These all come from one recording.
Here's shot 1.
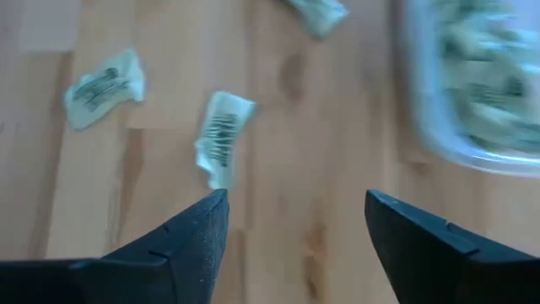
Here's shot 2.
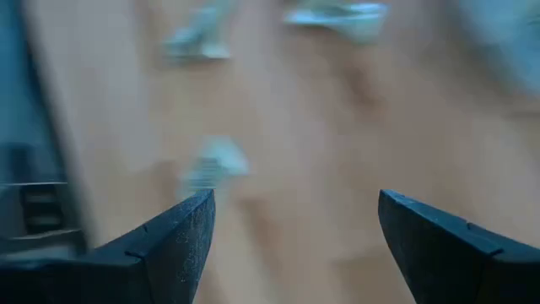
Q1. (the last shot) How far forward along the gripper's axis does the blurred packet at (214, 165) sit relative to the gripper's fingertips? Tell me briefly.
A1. Estimated 0.096 m.

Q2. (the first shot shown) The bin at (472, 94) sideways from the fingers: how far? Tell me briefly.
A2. Estimate: 0.106 m right.

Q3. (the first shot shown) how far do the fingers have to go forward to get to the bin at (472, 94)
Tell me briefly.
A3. About 0.066 m, forward only.

